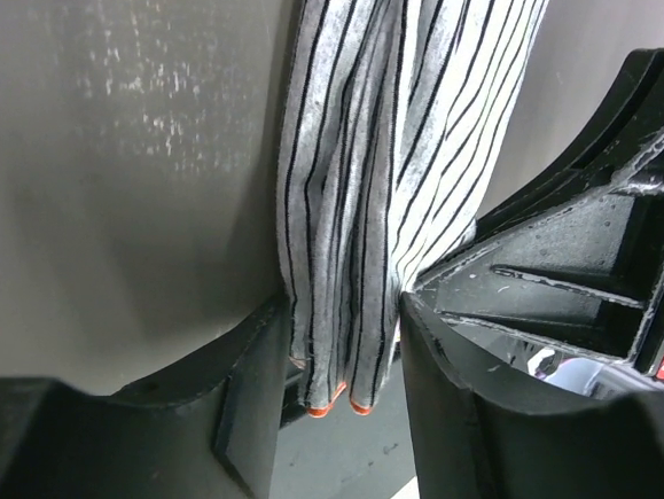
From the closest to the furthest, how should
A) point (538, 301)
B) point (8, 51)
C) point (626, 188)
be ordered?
1. point (8, 51)
2. point (626, 188)
3. point (538, 301)

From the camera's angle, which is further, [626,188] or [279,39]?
[626,188]

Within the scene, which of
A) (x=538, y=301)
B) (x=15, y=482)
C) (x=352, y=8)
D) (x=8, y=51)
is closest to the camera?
(x=15, y=482)

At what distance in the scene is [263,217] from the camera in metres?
0.131

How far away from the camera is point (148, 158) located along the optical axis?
10.2 centimetres

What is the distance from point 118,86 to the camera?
0.092m

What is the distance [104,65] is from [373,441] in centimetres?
20.8

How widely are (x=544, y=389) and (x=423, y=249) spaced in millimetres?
75

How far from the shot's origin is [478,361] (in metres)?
0.087

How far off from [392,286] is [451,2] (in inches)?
3.04

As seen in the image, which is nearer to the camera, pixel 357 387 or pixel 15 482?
pixel 15 482

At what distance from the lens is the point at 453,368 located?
0.083 m

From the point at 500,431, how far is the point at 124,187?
8.9 cm

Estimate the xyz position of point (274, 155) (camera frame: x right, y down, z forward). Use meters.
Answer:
(-0.016, -0.026, 0.125)

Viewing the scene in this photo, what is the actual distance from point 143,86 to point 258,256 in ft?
0.189

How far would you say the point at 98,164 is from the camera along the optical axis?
95 millimetres

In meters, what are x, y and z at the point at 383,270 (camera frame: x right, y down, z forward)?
(0.015, 0.006, 0.128)

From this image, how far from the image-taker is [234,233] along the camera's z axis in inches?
4.97

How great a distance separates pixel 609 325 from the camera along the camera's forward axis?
0.525ft

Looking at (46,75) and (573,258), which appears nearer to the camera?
(46,75)

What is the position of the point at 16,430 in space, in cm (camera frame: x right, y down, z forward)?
(-2.3, 1.3, 3.3)

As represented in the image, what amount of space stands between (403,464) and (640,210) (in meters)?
0.196

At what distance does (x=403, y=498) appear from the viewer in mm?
292
